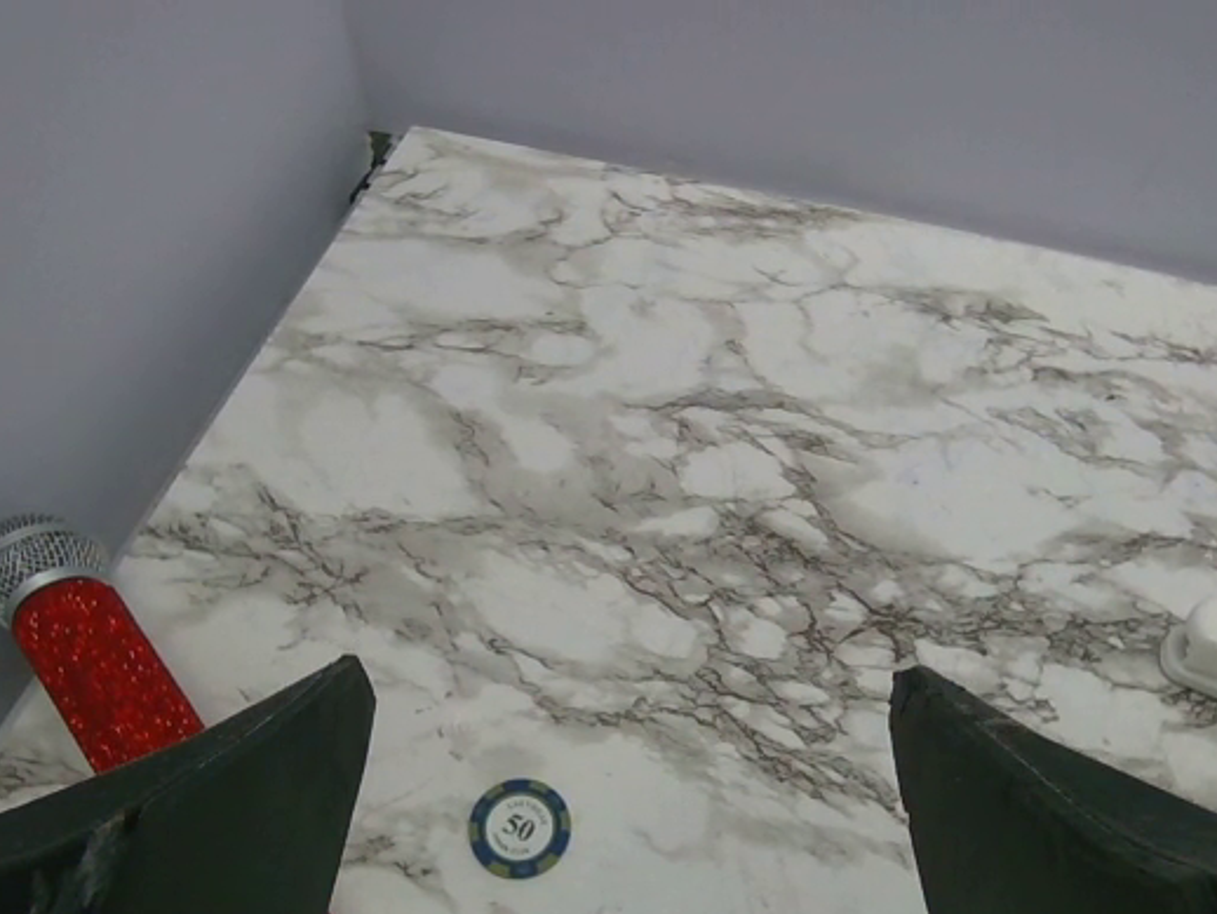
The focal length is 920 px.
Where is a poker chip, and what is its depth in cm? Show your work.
Position in the image: (522, 821)
Edge pixels: (468, 828), (569, 828)
Size in pixels = 569 - 468 = 101 px
True size ≈ 4.0 cm
Depth = focal length · true size / size in pixels = 920 · 4.0 / 101 = 36.4 cm
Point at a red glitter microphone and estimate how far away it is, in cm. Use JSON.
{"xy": [36, 574], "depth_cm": 36.2}
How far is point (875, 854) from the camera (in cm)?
36.9
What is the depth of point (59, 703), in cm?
34.5
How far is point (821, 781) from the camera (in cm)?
38.4
